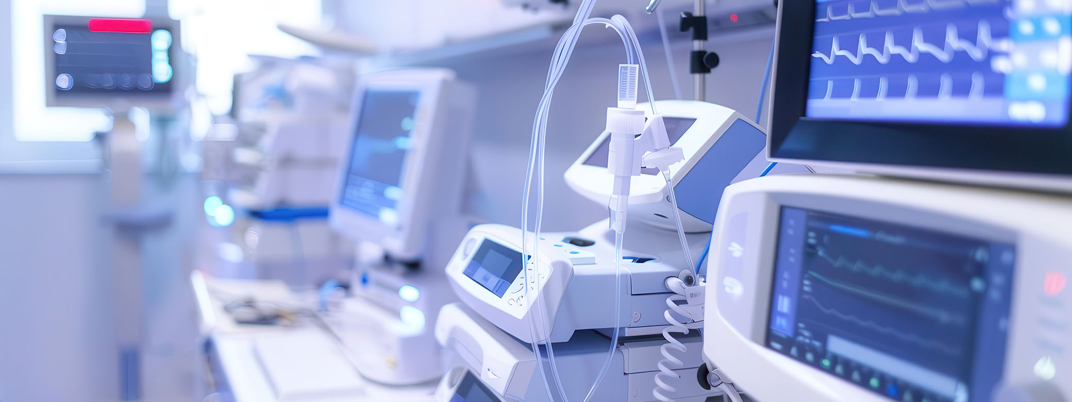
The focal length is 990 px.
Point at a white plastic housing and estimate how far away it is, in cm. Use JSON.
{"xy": [577, 282], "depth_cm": 105.9}
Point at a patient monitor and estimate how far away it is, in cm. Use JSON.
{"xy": [401, 217], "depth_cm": 165.9}
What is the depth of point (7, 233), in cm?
303.1
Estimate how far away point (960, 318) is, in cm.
74.0
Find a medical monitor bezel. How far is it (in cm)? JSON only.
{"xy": [411, 168], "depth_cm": 166.0}
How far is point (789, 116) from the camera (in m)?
0.885
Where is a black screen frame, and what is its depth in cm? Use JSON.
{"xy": [115, 96], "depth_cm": 280.1}
